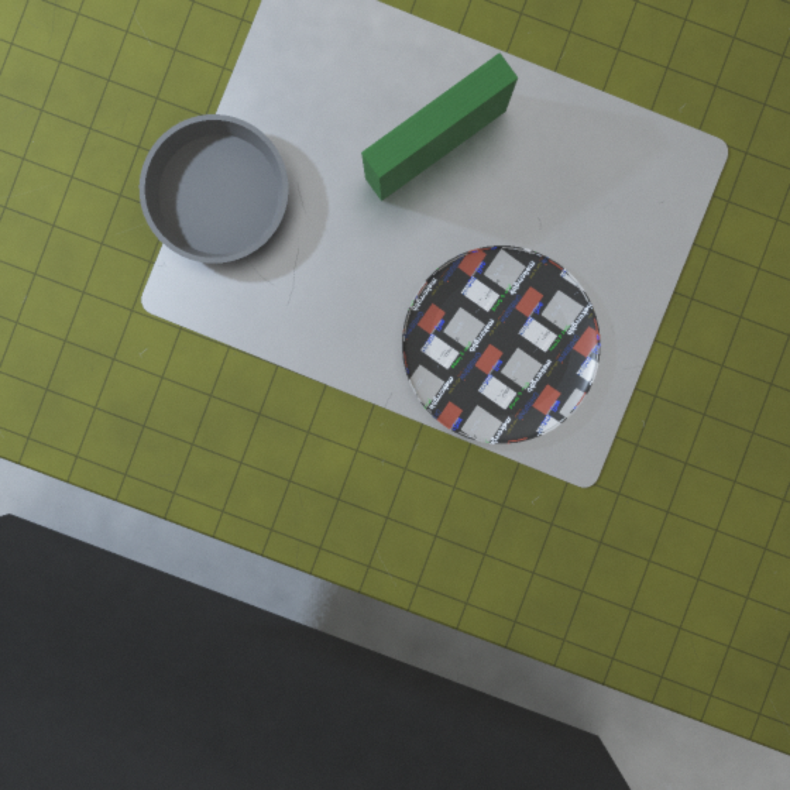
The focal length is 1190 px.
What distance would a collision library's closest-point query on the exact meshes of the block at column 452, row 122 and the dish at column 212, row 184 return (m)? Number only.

0.054

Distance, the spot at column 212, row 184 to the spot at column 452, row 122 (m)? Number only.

0.191

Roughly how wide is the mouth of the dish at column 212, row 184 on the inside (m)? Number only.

0.098

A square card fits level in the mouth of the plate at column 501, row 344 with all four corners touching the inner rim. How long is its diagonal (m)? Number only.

0.140

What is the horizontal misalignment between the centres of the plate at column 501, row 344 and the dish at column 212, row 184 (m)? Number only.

0.231

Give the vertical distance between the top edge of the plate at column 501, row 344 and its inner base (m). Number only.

0.008

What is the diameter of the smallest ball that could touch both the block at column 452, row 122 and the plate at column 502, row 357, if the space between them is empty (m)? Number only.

0.064

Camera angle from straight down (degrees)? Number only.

1

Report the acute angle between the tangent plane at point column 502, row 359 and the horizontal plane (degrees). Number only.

0

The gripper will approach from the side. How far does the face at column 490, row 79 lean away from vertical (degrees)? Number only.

90

